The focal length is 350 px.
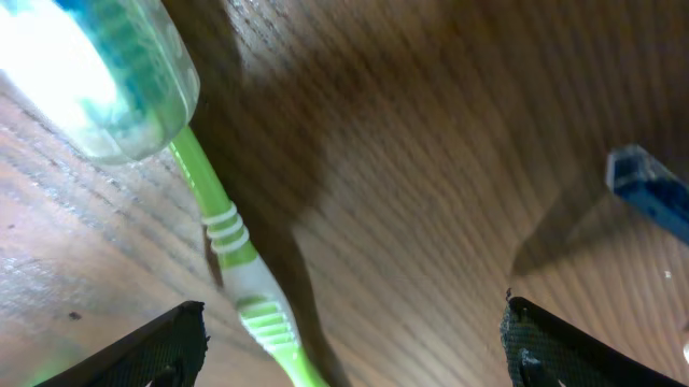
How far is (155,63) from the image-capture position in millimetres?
55

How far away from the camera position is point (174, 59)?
0.058 metres

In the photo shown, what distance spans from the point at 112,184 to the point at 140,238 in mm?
17

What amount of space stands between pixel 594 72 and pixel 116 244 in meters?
0.121

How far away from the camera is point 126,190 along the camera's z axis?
0.083 metres

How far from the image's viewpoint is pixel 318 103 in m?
0.073

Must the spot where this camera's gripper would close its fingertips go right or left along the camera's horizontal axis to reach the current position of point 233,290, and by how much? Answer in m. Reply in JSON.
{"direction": "left", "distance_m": 0.028}

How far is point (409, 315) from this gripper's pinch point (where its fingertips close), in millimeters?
29

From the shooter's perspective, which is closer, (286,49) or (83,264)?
(286,49)

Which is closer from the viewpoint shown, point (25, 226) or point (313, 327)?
point (25, 226)

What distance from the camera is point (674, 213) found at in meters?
0.081

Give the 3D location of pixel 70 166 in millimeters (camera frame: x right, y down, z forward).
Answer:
(-63, -6, 79)

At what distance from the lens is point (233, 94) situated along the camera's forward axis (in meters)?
0.071

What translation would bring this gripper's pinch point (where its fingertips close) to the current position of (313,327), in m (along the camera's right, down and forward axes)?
(-0.010, 0.010, 0.019)

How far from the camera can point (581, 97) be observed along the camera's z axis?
0.074 m

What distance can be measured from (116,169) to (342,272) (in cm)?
6.3

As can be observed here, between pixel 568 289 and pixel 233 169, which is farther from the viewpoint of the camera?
pixel 568 289

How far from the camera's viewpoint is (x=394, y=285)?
4.18 inches

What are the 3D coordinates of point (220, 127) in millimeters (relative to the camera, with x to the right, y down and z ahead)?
(-27, -14, 75)

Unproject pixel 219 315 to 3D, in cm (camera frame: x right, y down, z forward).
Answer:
(-4.1, 3.8, 11.0)

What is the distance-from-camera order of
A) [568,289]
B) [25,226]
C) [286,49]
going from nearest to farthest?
[286,49] → [25,226] → [568,289]

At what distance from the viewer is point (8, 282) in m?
0.099

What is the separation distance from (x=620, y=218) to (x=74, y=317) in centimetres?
16.4

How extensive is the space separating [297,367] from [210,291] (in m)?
0.036

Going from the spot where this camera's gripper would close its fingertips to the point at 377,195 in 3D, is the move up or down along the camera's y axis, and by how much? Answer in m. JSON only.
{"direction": "up", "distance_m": 0.034}

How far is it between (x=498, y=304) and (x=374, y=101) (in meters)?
0.081

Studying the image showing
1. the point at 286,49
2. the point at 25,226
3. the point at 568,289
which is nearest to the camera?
the point at 286,49
